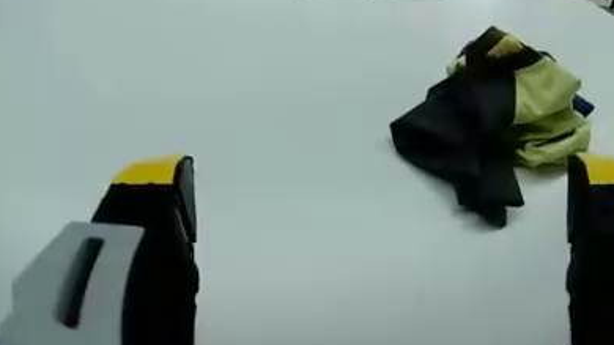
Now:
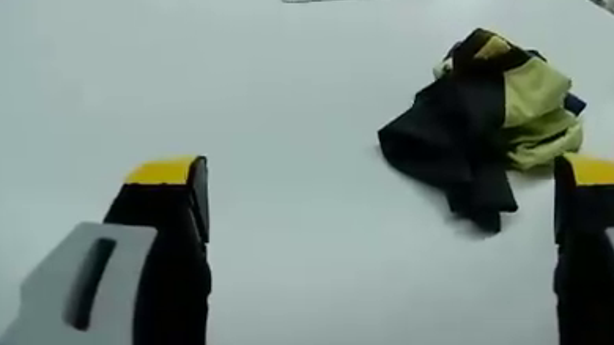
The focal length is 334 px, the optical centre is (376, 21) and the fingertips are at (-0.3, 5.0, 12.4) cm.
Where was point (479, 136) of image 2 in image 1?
[490, 132]
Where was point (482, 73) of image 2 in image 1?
[494, 71]
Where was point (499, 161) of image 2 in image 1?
[508, 157]
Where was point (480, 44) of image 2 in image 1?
[493, 43]
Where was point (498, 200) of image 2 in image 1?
[504, 195]
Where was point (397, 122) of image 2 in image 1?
[410, 115]
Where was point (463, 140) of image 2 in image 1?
[475, 137]
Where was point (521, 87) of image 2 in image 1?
[532, 86]
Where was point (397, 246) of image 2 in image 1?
[404, 237]
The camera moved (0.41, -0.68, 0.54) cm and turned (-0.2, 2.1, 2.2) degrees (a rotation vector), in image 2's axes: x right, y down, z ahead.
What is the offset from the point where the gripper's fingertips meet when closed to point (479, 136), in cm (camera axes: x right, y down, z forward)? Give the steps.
In image 1: (490, 132)
Lens distortion: noticeable, but triangulation still works here
Corrected for the turn = (490, 132) rotated by (0.2, -2.1, -2.2) degrees = (480, 125)
Disparity in y = 125 − 136 = -11 px
Pixels from centre = 125 − 21 = 104 px
Depth = (focal length × move down − pixels from centre × move ahead) ÷ disparity = (334 × (-0.68) − 104 × 0.54) ÷ (-11) = (-227.12 − 56.16) ÷ (-11) = -283.28 ÷ (-11) = 25.8 cm
Right of the camera ≈ 8.6 cm
Down from the camera ≈ 9.5 cm
Offset = (right, down, depth) − fingertips = (8.6, 9.5, 25.8) − (-0.3, 5.0, 12.4) = (8.9, 4.5, 13.4) cm
Would closing now pinch that exact spot? no
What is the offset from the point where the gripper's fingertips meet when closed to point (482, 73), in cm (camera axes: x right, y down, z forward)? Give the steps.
In image 1: (494, 71)
Lens distortion: small
Corrected for the turn = (494, 71) rotated by (0.2, -2.1, -2.2) degrees = (482, 65)
Disparity in y = 65 − 73 = -8 px, too small to triangulate
Estimated depth ≈ 29.8 cm
Right of the camera ≈ 9.9 cm
Down from the camera ≈ 4.8 cm
Offset = (right, down, depth) − fingertips = (9.9, 4.8, 29.8) − (-0.3, 5.0, 12.4) = (10.2, -0.2, 17.4) cm
Would closing now pinch that exact spot? no
